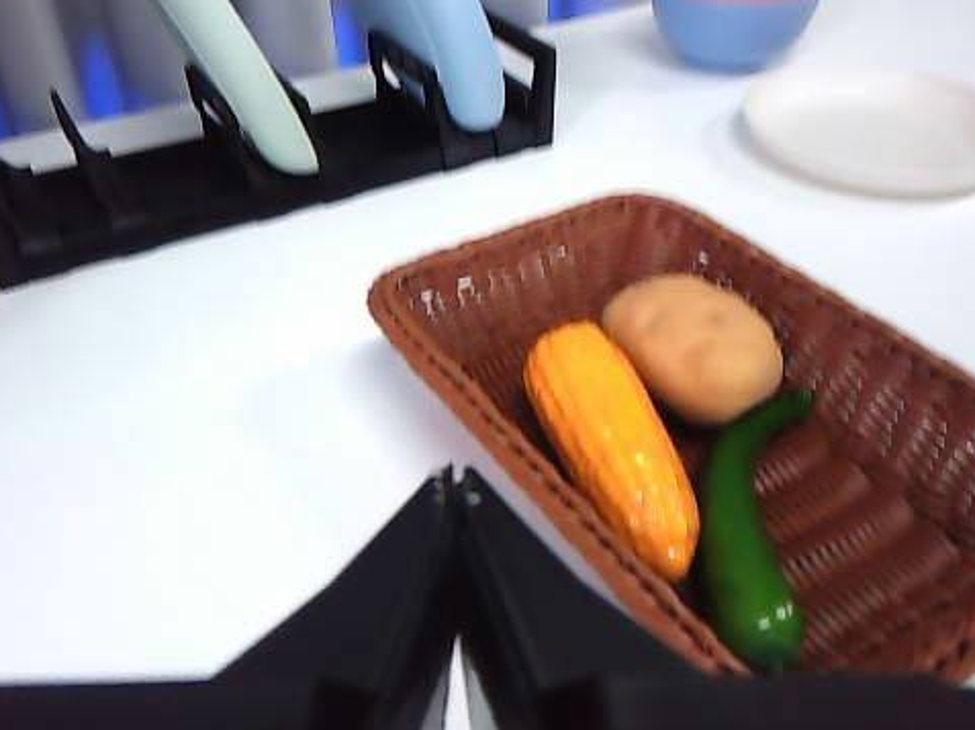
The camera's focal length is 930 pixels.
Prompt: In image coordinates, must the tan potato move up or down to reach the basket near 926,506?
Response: down

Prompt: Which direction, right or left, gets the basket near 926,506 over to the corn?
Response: left

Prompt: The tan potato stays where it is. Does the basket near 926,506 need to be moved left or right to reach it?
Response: left

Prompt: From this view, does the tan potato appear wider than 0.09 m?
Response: No.

